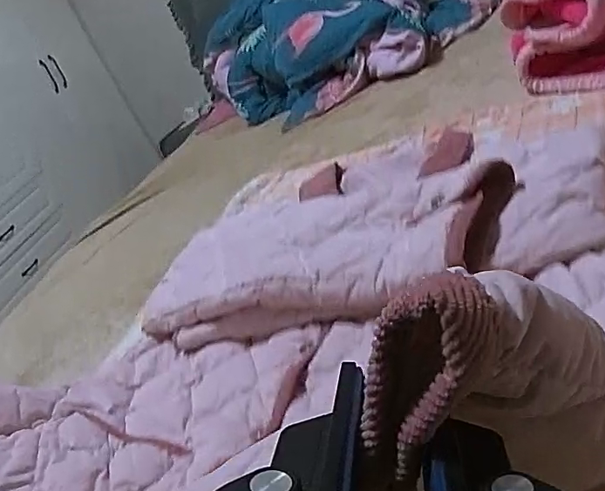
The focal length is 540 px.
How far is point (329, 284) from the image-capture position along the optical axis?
431 millimetres

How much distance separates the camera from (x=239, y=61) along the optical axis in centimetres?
171.9

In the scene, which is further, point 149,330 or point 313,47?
point 313,47

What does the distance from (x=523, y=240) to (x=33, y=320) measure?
1162 mm

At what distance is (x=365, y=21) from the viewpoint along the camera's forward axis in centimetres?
127.1

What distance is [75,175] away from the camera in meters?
2.723

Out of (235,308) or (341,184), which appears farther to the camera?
(341,184)

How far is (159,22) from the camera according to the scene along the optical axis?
2727 mm

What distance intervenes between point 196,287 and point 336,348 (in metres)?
0.211

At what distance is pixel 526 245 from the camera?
36.5cm

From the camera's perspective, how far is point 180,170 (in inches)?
66.80

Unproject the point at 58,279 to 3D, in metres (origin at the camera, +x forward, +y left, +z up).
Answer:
(1.367, 0.676, -0.089)

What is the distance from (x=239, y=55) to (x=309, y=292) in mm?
1463

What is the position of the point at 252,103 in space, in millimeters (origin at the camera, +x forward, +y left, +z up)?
(1725, 174, 467)

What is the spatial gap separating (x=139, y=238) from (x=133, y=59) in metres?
2.097

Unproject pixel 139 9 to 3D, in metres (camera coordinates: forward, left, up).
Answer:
(2.718, 0.957, 1.312)

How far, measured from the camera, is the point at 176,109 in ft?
9.885

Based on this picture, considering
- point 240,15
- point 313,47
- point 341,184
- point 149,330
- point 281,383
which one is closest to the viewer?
point 281,383

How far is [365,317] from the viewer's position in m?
0.428

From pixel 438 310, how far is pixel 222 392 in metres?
0.377

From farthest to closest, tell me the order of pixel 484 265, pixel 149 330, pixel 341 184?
1. pixel 341 184
2. pixel 149 330
3. pixel 484 265

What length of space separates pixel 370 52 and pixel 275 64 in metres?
0.293
